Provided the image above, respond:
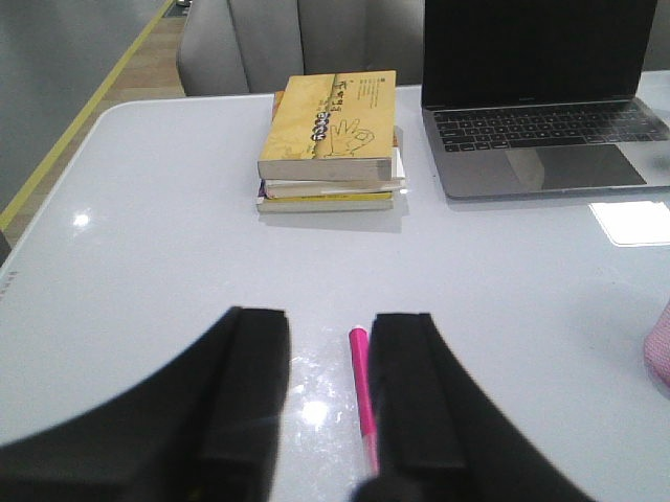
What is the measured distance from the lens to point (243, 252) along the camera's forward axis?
538 millimetres

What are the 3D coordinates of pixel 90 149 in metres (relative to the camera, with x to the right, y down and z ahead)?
(-0.336, -0.108, 0.708)

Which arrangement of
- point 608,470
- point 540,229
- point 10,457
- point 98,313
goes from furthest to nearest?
1. point 540,229
2. point 98,313
3. point 608,470
4. point 10,457

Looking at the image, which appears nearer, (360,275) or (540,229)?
(360,275)

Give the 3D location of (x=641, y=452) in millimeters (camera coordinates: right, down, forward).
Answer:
(214, 158, 362)

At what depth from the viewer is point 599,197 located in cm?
57.4

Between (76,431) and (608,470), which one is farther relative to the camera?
(608,470)

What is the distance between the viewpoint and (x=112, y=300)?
495 millimetres

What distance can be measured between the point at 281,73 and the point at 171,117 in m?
0.348

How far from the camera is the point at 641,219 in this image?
545mm

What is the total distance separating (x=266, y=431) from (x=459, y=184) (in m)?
0.542

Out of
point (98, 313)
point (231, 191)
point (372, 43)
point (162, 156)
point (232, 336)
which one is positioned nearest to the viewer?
point (232, 336)

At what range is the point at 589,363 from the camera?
418 mm

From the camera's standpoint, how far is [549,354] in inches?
16.80

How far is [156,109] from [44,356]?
0.448m

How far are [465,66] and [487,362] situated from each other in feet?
1.427

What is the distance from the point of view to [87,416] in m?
0.072

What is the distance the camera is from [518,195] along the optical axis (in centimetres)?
57.6

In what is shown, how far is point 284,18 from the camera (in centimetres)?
101.1

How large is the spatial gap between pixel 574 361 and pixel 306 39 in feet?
2.738

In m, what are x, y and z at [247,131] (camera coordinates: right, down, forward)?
(-0.125, -0.137, 0.727)

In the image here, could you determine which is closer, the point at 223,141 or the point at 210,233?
the point at 210,233

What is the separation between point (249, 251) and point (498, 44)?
1.427 feet
